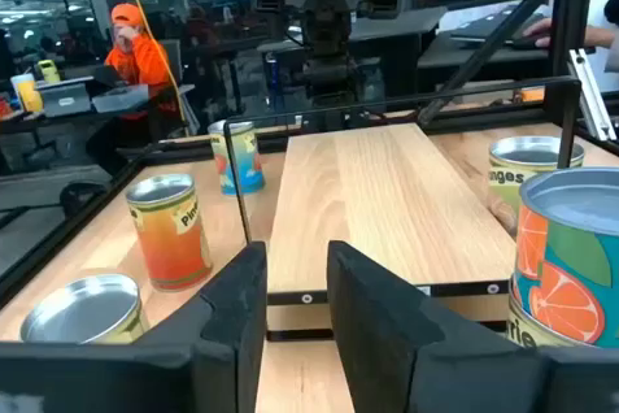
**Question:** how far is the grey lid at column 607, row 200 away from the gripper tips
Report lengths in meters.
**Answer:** About 0.159m.

